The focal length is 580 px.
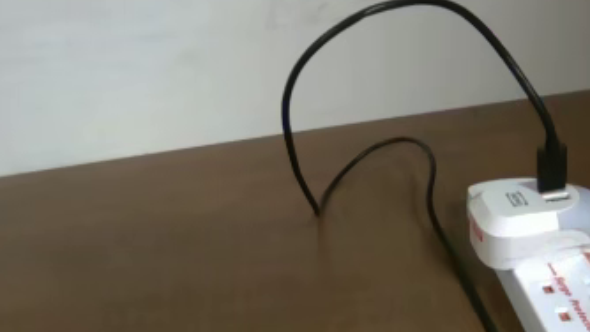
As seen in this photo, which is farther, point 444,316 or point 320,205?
point 320,205

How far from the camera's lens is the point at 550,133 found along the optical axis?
342mm

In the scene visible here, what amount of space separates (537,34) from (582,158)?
164 millimetres

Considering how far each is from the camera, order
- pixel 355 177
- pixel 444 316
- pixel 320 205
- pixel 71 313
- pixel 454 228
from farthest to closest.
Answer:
pixel 355 177 > pixel 320 205 > pixel 454 228 > pixel 71 313 > pixel 444 316

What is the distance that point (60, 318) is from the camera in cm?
39.5

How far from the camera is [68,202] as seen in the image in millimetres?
562

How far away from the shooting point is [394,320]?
1.166ft

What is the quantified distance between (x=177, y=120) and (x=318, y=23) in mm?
183

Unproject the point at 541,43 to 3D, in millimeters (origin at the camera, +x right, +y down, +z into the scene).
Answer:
(253, -126, 618)

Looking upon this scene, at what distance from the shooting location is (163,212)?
1.700ft

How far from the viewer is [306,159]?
57.9cm

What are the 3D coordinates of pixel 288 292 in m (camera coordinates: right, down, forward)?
(-0.005, 0.088, 0.393)

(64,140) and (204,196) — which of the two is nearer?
(204,196)

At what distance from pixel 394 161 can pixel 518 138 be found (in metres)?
0.119

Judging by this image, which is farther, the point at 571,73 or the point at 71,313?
the point at 571,73

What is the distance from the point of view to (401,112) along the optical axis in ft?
2.108

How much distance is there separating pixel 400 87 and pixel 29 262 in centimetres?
40.9

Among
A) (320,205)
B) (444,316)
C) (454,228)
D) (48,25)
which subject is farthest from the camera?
(48,25)

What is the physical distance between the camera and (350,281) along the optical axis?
1.297ft

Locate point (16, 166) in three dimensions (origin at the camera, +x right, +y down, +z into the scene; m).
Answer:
(-0.322, 0.001, 0.642)

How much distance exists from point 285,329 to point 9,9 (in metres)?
0.437

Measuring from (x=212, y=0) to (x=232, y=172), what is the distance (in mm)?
172

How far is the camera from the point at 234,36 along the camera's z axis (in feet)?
1.952
